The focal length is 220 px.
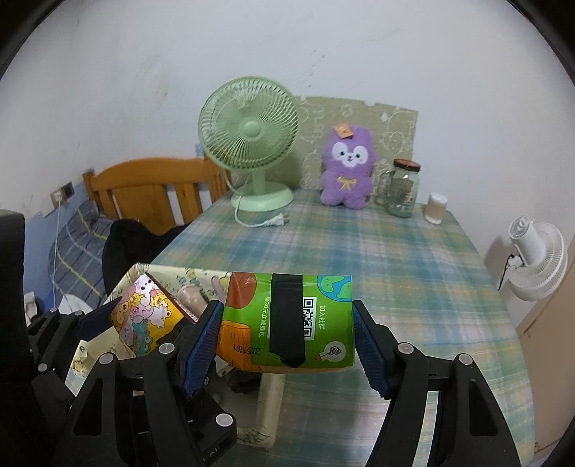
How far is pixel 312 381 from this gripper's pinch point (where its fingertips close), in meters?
0.15

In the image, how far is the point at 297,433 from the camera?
16.5 centimetres

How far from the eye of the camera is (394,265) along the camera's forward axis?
371 mm

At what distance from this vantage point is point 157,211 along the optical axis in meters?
0.82

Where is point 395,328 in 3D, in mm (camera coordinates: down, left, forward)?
(111, -152, 265)

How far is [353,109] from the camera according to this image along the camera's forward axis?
1.615 ft

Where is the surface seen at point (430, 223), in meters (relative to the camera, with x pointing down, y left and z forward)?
(-0.062, -0.382, 0.492)

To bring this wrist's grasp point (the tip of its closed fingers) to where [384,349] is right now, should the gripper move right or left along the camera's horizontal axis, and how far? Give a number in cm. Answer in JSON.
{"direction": "right", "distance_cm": 3.7}

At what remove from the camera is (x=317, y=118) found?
0.53 metres

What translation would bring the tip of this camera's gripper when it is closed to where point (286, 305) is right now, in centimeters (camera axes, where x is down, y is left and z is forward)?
(-0.6, 0.0, -1.6)

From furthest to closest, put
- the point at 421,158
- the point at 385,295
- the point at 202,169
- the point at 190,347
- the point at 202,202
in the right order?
the point at 202,202
the point at 202,169
the point at 421,158
the point at 385,295
the point at 190,347

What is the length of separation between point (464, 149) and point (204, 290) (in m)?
0.74

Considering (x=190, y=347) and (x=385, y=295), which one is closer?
(x=190, y=347)

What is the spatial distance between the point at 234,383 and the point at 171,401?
0.15 m

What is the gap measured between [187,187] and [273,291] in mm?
737

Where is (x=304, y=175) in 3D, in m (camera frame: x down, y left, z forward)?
(-0.218, -0.056, 0.641)

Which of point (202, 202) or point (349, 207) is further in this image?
point (202, 202)

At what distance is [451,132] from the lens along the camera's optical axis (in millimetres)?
435

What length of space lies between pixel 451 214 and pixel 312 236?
474mm

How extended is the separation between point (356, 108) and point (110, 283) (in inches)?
38.07

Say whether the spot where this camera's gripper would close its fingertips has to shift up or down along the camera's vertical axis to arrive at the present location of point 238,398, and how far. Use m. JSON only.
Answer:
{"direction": "down", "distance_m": 0.120}

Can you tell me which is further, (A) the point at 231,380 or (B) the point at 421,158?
(B) the point at 421,158

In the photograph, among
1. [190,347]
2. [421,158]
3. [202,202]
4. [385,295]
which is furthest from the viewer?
[202,202]

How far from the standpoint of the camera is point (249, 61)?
18.06 inches

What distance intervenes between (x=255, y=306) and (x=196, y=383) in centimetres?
5.5

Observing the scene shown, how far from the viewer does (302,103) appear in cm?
51.6

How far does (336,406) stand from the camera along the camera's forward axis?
189 mm
